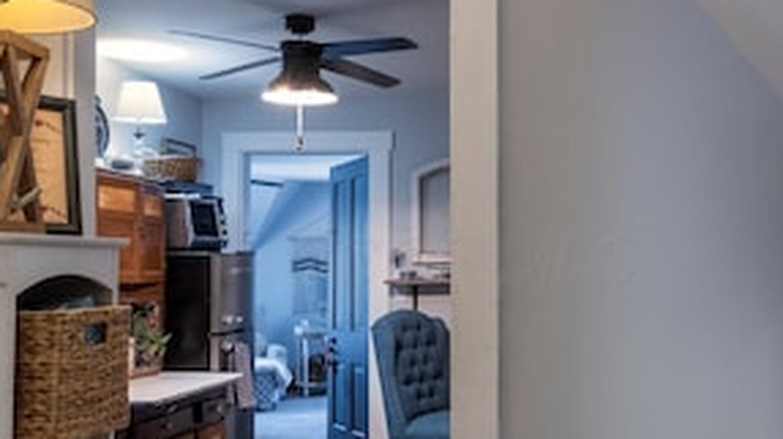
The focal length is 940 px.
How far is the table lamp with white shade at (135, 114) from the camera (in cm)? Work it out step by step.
Endpoints: (130, 79), (143, 158)
Real span ~ 39.0 cm
Span in the image = sqrt((143 - 130)**2 + (158 - 79)**2) = 80 px
Depth = focal length * real span / span in the image = 940 * 39.0 / 80 = 458.2 cm
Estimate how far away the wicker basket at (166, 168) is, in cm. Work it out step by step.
Endpoints: (141, 168), (199, 168)
Real span ~ 30.9 cm
Span in the image = 199 - 141 = 58 px
Depth = focal length * real span / span in the image = 940 * 30.9 / 58 = 500.8 cm
